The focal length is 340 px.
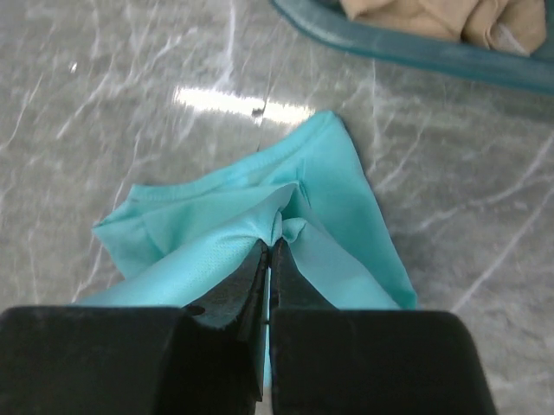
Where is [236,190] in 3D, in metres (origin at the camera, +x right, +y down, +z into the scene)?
(-0.038, -0.012, 0.274)

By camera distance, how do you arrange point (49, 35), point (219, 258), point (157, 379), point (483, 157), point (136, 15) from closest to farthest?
point (157, 379), point (219, 258), point (483, 157), point (136, 15), point (49, 35)

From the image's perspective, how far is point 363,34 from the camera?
16.8 cm

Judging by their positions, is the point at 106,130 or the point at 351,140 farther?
the point at 106,130

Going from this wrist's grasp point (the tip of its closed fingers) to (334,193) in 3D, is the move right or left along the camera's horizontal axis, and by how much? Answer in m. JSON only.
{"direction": "right", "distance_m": 0.043}

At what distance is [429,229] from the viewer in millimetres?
256

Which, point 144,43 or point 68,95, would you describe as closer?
point 144,43

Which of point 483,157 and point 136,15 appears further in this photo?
point 136,15

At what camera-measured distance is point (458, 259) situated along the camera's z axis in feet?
0.84

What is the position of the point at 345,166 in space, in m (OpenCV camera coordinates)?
(0.046, -0.029, 0.251)

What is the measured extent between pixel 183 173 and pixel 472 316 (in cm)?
26.0

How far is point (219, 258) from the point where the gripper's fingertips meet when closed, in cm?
4.0

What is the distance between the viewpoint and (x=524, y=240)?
0.24 m

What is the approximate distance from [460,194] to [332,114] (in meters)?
0.11

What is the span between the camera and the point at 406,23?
181 mm

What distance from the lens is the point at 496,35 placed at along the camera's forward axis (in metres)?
0.20

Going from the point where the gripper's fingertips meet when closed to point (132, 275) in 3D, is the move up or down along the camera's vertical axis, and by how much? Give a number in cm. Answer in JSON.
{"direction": "down", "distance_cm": 4.4}

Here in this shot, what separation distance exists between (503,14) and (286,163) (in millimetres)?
164

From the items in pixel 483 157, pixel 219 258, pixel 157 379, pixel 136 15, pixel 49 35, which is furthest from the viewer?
pixel 49 35

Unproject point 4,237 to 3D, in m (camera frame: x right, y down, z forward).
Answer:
(-0.291, 0.033, 0.351)

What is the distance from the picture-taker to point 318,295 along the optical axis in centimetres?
8.6

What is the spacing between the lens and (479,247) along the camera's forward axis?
250 mm

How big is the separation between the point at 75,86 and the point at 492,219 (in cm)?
36.1

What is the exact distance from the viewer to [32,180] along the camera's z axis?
33.0cm

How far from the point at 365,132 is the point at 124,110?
0.676 feet

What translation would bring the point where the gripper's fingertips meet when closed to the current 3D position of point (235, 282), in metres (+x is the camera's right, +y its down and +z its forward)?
(-0.008, 0.003, -0.054)

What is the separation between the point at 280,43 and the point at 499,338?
0.28 m
